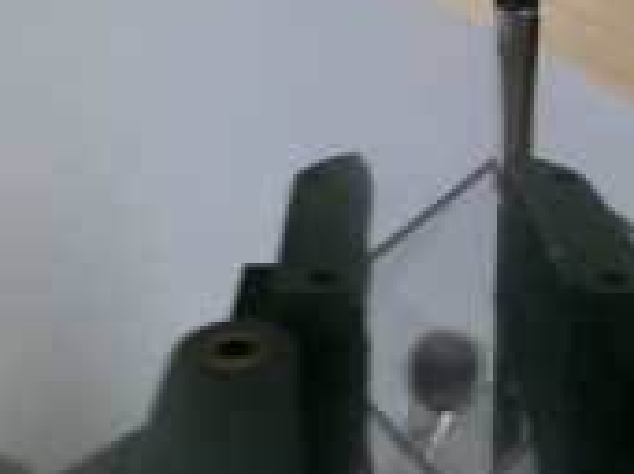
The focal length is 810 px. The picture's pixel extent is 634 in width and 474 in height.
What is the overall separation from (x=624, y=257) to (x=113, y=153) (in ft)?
0.871

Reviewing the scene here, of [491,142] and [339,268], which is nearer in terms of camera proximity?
[339,268]

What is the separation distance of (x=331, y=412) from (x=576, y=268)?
0.091 ft

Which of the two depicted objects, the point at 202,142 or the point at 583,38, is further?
the point at 583,38

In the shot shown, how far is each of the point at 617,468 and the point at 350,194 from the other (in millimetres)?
42

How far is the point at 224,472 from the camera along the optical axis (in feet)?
0.193

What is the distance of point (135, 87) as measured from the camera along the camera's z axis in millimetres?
340

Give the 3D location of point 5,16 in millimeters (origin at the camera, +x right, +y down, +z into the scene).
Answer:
(-146, -104, 380)

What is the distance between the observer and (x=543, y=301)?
0.083m

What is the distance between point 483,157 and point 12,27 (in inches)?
8.97

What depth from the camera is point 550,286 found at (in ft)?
0.264

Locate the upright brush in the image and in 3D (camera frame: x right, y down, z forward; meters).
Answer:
(517, 46), at (0.035, -0.033, 0.136)

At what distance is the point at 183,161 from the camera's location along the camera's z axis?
31.0 centimetres

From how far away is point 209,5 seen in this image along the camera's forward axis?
36.7 cm

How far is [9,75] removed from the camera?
1.161 ft

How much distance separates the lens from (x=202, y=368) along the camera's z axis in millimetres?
70

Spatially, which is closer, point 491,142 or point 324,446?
point 324,446

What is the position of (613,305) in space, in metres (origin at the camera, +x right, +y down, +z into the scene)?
(0.028, 0.006, 0.074)
